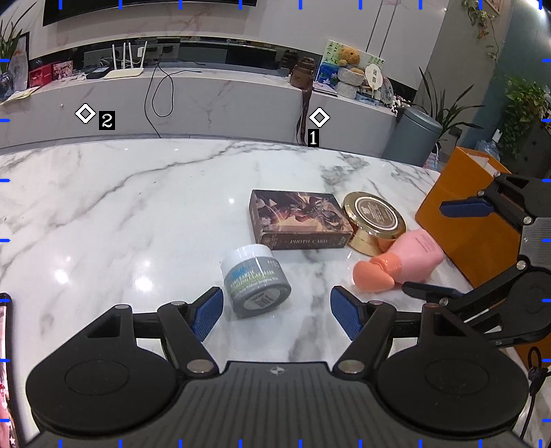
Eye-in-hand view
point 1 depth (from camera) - 48.3 inches
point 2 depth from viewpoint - 36.5 inches
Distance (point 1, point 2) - 48.3 inches
